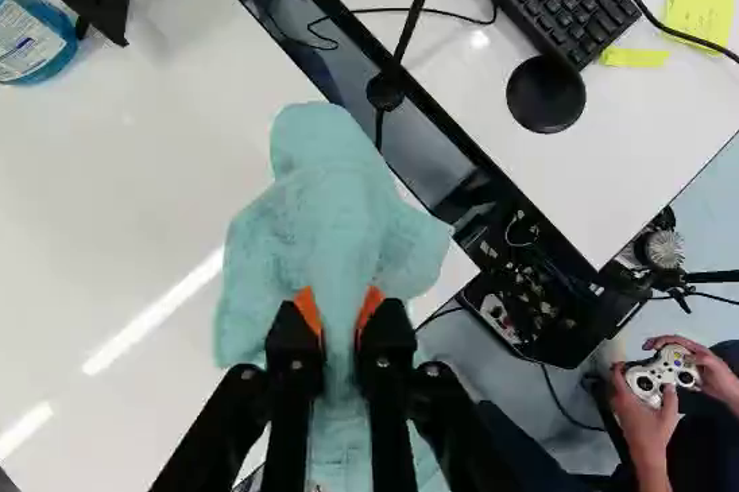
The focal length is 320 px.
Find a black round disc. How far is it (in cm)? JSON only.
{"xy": [546, 93], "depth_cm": 35.2}
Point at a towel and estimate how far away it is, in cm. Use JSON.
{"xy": [333, 231], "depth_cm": 15.2}
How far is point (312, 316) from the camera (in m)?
0.145
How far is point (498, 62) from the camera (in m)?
0.357
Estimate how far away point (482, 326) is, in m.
1.122
